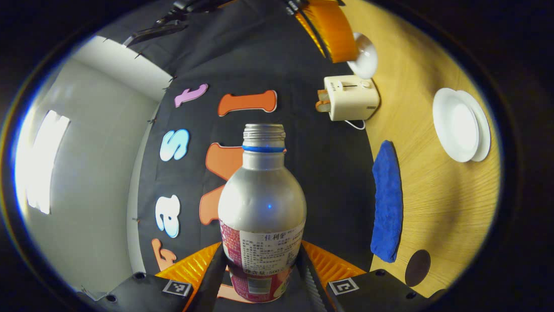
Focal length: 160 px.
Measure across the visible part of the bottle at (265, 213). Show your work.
Physical size ≈ 5.6 cm
Endpoints: (218, 213), (306, 213)
Size in the image = 306 - 218 = 88 px
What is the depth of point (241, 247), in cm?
9.3
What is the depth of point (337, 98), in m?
0.345
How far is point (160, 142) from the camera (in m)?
0.859
